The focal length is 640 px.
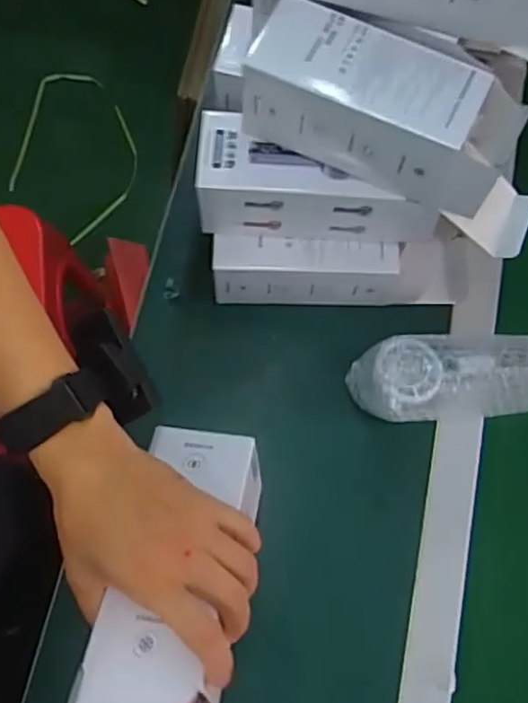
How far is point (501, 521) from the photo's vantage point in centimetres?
62.4

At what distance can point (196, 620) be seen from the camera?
13.09 inches

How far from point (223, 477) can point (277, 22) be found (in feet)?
1.07

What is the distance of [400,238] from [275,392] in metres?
0.20

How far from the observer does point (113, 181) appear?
161.2 cm

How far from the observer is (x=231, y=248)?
0.57 m

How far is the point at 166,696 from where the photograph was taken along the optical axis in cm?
33.2

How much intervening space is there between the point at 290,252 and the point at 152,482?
0.920 feet

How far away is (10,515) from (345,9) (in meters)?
0.51

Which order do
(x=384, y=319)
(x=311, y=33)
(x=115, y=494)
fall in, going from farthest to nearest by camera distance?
(x=384, y=319)
(x=311, y=33)
(x=115, y=494)

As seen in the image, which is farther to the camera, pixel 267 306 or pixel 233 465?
pixel 267 306

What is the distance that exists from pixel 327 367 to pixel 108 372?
301 mm

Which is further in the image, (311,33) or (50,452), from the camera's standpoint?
(311,33)

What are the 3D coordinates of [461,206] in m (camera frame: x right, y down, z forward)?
(0.145, -0.106, 0.487)

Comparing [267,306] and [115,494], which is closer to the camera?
[115,494]

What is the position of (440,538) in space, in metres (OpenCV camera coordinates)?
(0.159, 0.169, 0.574)

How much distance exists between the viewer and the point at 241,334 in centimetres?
64.0

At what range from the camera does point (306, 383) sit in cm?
64.3

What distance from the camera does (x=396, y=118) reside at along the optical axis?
1.465 feet

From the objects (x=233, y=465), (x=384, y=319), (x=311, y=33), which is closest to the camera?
(x=233, y=465)

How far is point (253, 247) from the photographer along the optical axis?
0.58 metres

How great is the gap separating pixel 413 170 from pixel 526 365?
0.613ft

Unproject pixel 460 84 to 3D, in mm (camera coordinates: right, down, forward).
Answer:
(133, -181, 456)
